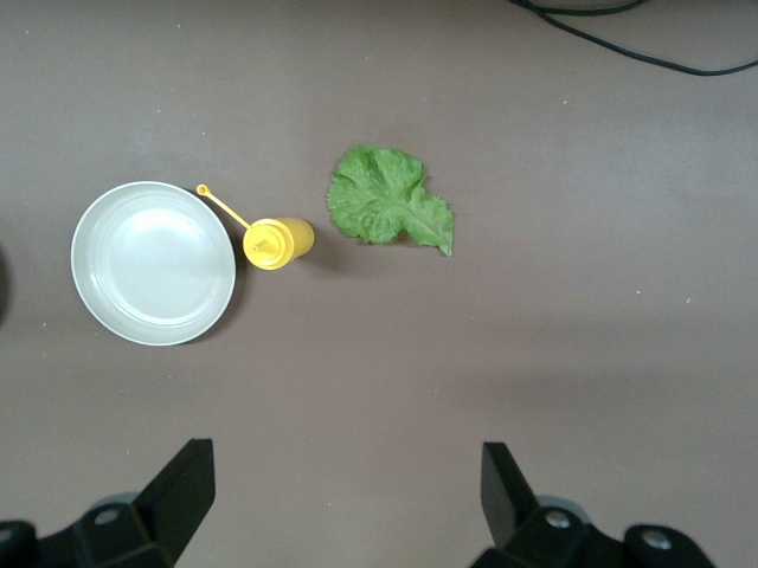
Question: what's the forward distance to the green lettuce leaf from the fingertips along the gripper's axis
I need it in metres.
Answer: 0.400

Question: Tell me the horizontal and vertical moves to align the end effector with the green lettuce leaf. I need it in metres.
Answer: right: 0.009, up: 0.116

